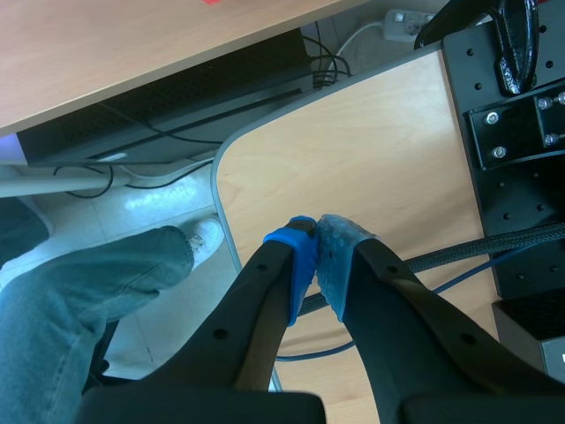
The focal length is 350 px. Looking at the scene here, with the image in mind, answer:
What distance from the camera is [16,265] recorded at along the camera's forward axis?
1.21 m

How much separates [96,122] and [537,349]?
1.995 feet

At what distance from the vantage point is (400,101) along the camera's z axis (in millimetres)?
316

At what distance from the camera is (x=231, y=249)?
355 mm

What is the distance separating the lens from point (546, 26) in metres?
0.29

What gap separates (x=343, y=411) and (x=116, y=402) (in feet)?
1.26

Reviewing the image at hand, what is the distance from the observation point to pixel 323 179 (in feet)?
1.09

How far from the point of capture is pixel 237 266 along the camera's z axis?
1.169 ft

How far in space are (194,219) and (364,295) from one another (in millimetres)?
1076

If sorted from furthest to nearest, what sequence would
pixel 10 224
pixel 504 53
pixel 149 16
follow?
pixel 10 224 > pixel 149 16 > pixel 504 53

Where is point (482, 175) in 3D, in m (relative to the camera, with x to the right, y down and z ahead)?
(0.179, -0.040, 0.314)

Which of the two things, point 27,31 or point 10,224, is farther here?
point 10,224

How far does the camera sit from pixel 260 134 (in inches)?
13.10

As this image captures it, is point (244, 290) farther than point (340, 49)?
No

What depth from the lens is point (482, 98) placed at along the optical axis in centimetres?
30.5

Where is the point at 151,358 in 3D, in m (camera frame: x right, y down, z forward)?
(-0.461, 0.480, 1.188)

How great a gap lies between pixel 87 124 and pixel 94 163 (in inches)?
5.81

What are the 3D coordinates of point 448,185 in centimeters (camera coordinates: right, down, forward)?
(15.3, -3.1, 32.5)

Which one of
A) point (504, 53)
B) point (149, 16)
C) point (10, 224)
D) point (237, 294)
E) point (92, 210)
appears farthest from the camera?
point (92, 210)

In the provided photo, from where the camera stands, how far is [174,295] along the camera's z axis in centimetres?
114.5

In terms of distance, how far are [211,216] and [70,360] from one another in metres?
0.56

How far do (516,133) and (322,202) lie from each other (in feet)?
0.58
